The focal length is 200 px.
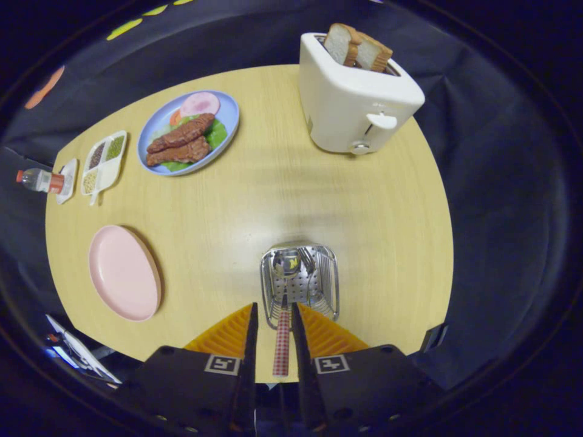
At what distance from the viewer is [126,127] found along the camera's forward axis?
0.972 feet

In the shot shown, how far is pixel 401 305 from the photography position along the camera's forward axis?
282 millimetres

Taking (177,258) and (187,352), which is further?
(177,258)

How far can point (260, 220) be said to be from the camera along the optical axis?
0.970 ft

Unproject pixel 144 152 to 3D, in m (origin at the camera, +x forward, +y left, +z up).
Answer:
(0.272, 0.275, 0.147)

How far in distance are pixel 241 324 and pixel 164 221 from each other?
274mm

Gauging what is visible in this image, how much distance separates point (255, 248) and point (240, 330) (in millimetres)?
201

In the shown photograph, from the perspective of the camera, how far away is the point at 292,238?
0.962 ft

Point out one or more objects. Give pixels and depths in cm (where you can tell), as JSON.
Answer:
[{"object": "fork", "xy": [309, 262], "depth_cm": 27.2}, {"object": "bench", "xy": [259, 195], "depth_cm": 30.0}, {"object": "spoon", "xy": [282, 340]}, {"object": "wire cutlery holder", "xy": [299, 284]}, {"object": "pink plate", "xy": [123, 272], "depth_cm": 26.3}]

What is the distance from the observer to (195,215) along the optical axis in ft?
0.96

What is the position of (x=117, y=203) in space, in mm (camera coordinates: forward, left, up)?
(281, 355, 40)

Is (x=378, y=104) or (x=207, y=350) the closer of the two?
(x=207, y=350)

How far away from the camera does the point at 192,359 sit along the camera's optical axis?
5.3cm

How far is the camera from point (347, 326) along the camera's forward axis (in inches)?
10.90

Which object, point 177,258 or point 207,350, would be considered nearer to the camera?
point 207,350

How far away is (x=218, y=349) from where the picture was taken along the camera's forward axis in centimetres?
7.0

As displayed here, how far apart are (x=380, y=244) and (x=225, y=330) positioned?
27.6 cm

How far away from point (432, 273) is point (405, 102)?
336mm
